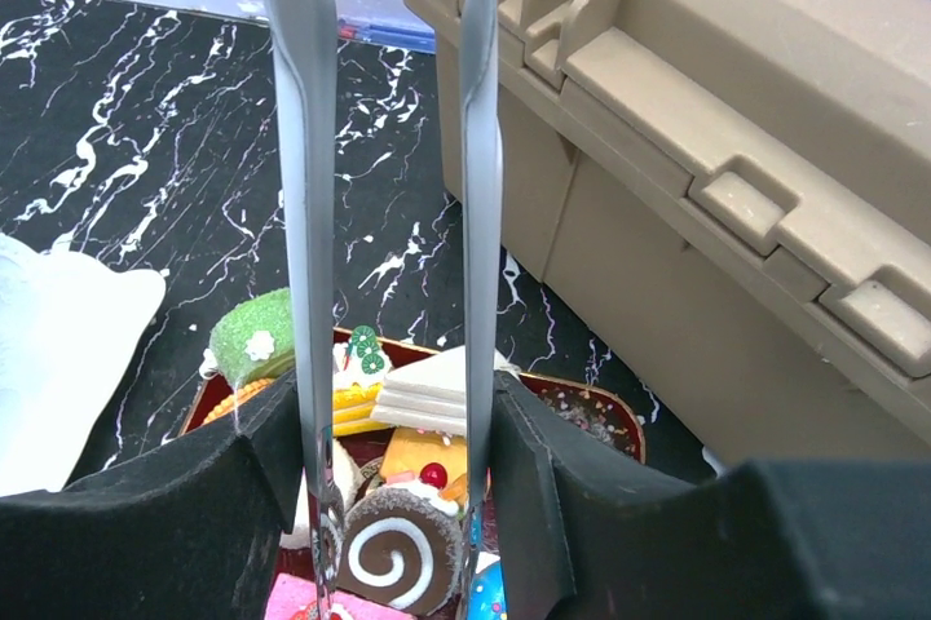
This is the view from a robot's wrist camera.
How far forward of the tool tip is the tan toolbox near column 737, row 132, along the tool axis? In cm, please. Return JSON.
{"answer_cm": 6.7}
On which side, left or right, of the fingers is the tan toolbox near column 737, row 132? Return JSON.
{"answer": "right"}
